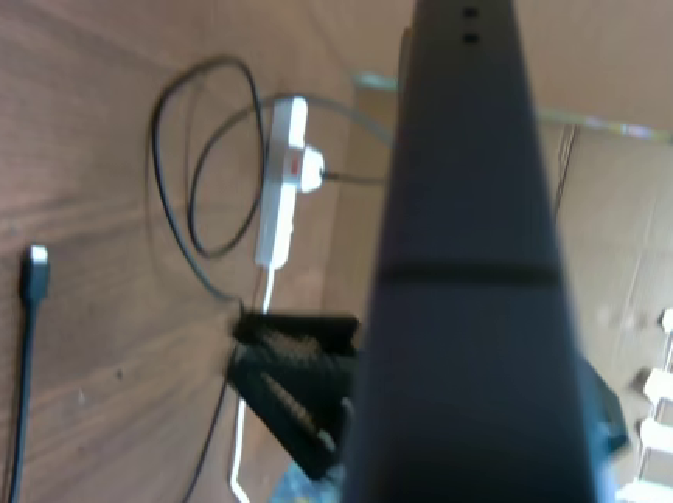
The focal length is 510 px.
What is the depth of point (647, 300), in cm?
105.2
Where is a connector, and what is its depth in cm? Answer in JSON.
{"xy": [33, 286], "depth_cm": 27.3}
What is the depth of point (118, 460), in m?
0.399
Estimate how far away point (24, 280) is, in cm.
27.1
